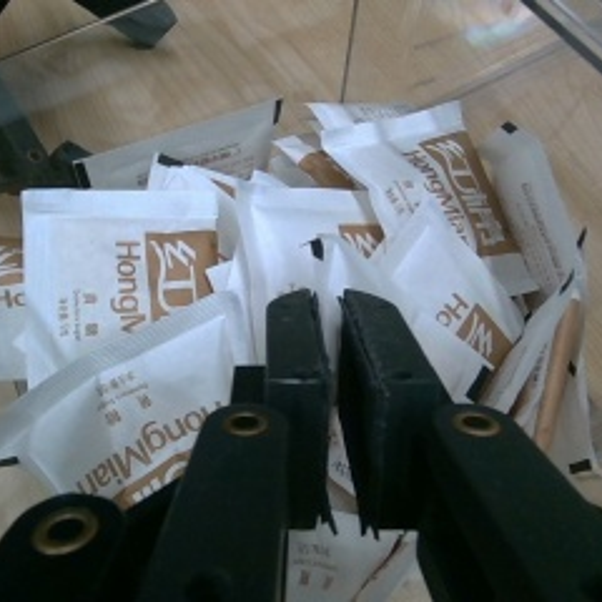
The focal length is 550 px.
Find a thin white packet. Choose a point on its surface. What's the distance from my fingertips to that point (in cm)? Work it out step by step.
Where the fingertips would meet: at (323, 332), depth ~ 11.2 cm
Thin white packet: at (119, 244), depth ~ 13.8 cm
Ahead = object depth - fingertip depth = 13.8 - 11.2 = 2.6 cm
Right of the fingertips ~ -5.0 cm
Down from the fingertips ~ -2.1 cm
Straight-line distance = sqrt(ahead**2 + right**2 + down**2) = sqrt(2.6**2 + (-5.0)**2 + (-2.1)**2) = 6.0 cm
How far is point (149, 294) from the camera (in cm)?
13.5
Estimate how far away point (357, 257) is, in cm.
12.6
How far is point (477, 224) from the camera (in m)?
0.155
